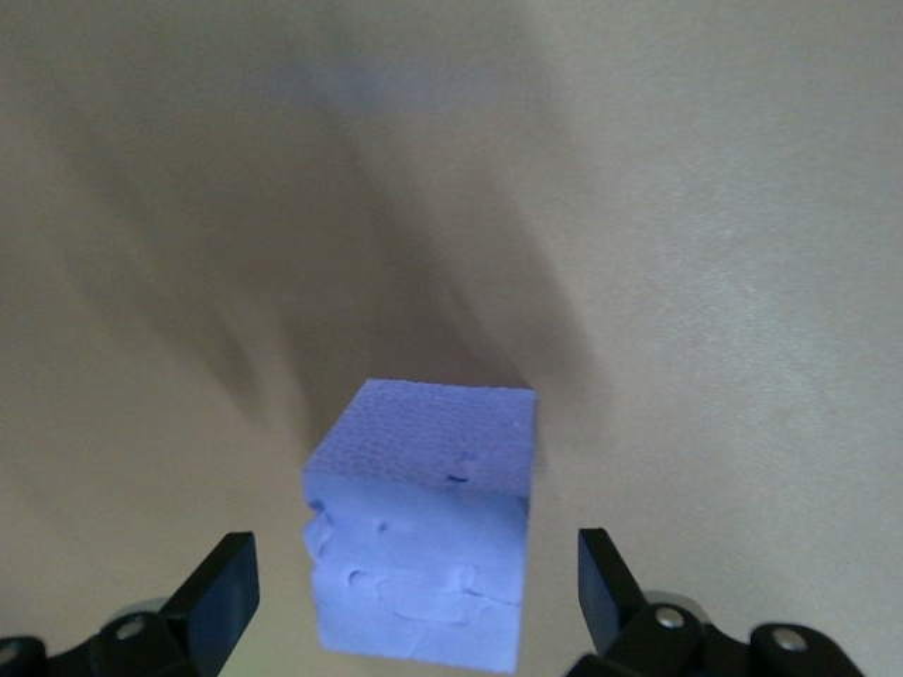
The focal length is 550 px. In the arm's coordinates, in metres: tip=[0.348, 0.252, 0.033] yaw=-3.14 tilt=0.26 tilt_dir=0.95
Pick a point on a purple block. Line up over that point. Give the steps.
Purple block: pixel (423, 529)
Where the gripper would land: (418, 539)
Offset right in the picture ≈ 0.006 m
Offset up in the picture ≈ 0.020 m
Picture right, in the arm's axes = (cos(yaw), sin(yaw)) = (cos(-3.14), sin(-3.14)) = (-1.000, -0.002)
Picture up, in the arm's axes = (-sin(yaw), cos(yaw)) = (0.002, -1.000)
Move = offset right × picture right + offset up × picture up = 0.006 × (-1.000, -0.002) + 0.020 × (0.002, -1.000) = (-0.006, -0.020) m
Target = tip + move = (0.348, 0.252) + (-0.006, -0.020) = (0.342, 0.232) m
Length of the move = √((-0.006)² + (-0.020)²) = 0.021 m
Lined up before the move (within 0.02 m)? 0.021 ≥ 0.02, so no
